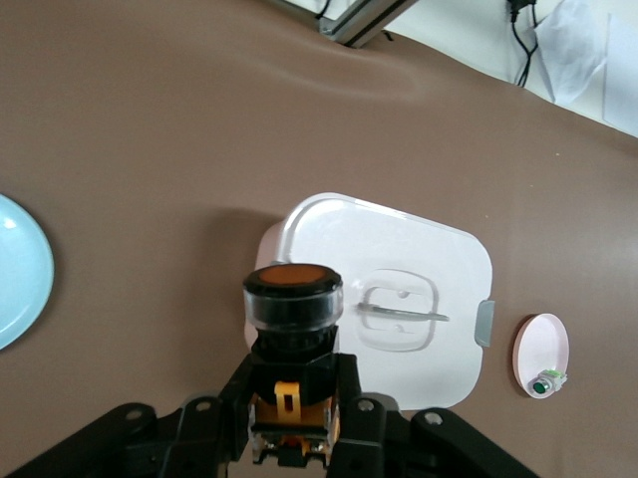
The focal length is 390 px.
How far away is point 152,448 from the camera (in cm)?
10.4

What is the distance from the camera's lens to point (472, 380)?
518 millimetres

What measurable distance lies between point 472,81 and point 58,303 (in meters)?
0.76

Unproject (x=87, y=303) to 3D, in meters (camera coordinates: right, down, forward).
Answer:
(-0.269, 0.069, 0.438)

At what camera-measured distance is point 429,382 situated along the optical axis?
483 mm

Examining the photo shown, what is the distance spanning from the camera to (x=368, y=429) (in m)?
0.10

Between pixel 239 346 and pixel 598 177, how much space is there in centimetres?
95.7

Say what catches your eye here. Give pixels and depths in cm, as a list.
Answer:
- switch [291, 344]: 12.2 cm

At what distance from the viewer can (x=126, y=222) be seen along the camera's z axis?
458mm

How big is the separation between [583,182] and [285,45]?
2.580 ft

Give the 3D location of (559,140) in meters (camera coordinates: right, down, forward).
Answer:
(0.543, -0.234, 0.875)

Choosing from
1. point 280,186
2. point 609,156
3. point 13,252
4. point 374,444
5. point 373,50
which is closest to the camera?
point 374,444

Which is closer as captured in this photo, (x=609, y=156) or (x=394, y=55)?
(x=394, y=55)

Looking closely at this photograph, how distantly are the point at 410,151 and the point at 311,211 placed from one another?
1.087ft

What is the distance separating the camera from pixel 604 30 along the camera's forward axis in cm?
97.2

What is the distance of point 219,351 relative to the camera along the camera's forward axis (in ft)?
1.67

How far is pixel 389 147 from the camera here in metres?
0.64

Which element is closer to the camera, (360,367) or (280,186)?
(360,367)
